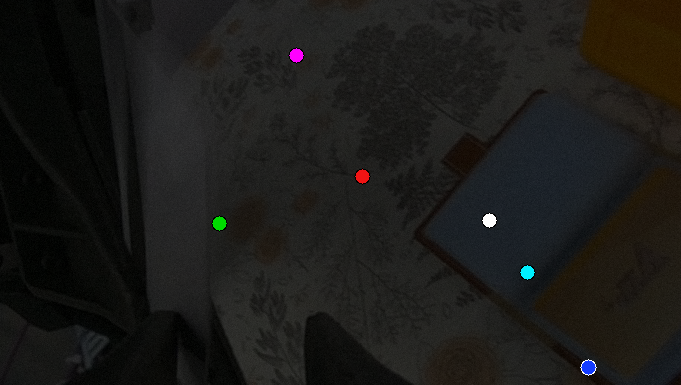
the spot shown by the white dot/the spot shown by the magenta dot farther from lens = the spot shown by the magenta dot
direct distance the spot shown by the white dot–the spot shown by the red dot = 11.4 centimetres
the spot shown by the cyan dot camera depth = 31.9 centimetres
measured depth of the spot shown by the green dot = 49.7 centimetres
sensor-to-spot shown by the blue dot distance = 28.7 centimetres
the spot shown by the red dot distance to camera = 43.2 centimetres
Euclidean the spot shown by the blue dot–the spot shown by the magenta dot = 35.1 centimetres
